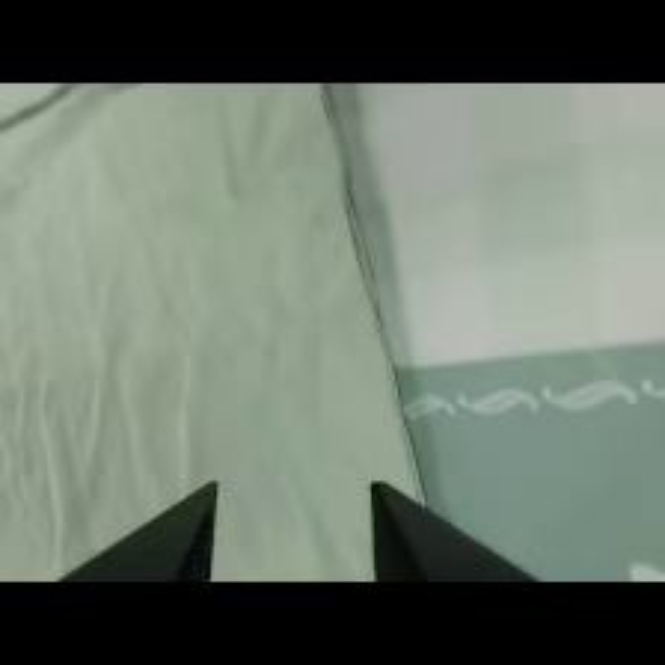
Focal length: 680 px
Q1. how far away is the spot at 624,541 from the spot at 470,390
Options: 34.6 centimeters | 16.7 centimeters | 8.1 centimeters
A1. 8.1 centimeters

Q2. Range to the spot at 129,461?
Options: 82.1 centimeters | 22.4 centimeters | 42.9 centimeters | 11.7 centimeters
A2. 42.9 centimeters

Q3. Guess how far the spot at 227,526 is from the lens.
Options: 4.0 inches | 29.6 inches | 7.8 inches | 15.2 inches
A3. 15.2 inches

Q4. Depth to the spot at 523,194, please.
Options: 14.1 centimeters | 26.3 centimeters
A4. 26.3 centimeters

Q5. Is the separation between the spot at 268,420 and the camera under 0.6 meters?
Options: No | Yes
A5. Yes

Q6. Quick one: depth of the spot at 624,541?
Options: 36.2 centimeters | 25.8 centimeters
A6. 25.8 centimeters

